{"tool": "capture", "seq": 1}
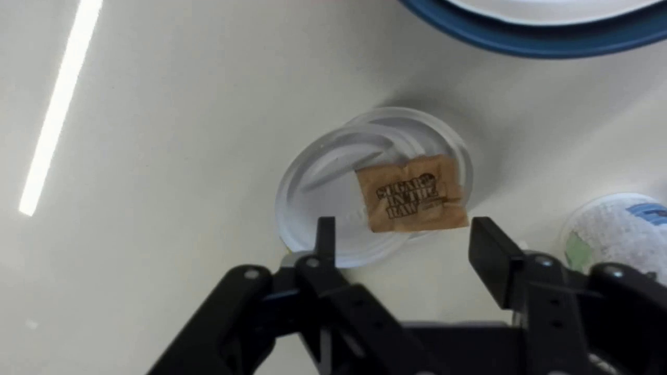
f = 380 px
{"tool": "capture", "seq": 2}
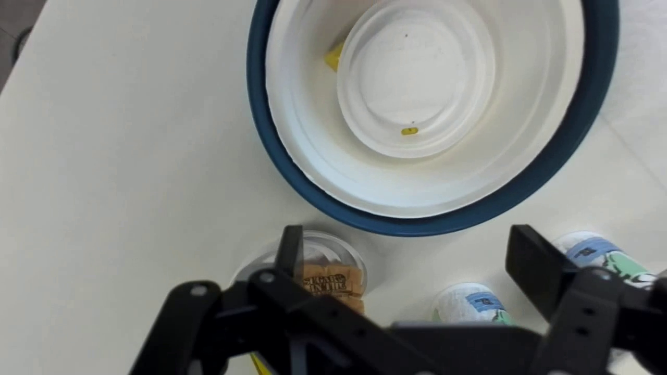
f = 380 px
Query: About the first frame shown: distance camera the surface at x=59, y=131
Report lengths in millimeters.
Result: 267mm
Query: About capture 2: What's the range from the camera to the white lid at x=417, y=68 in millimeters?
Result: 228mm
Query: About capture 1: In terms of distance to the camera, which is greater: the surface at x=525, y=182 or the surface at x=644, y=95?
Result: the surface at x=525, y=182
